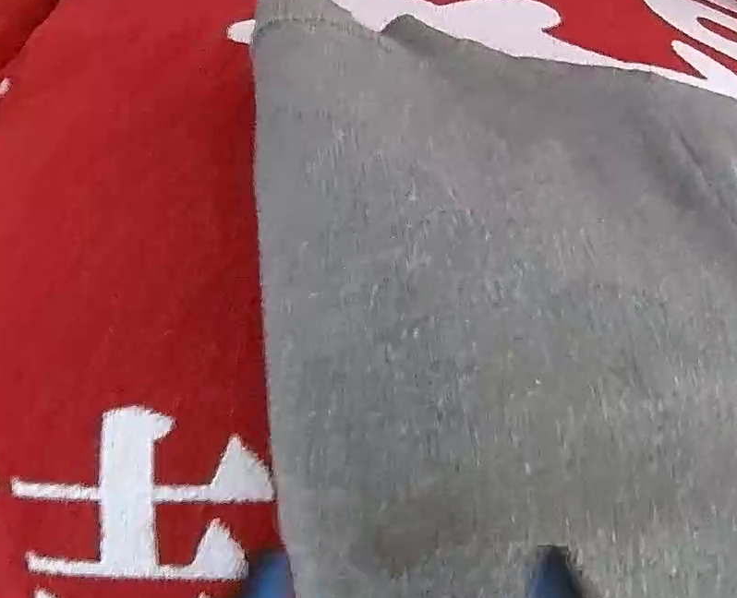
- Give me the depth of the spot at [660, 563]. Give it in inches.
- approximately 5.3 in
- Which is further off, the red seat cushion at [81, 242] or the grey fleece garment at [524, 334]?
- the red seat cushion
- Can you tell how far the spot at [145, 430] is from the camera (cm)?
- approximately 17.8 cm
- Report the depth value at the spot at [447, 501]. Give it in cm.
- approximately 13.3 cm
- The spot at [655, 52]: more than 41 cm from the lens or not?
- no
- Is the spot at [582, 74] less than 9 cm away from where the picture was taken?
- no
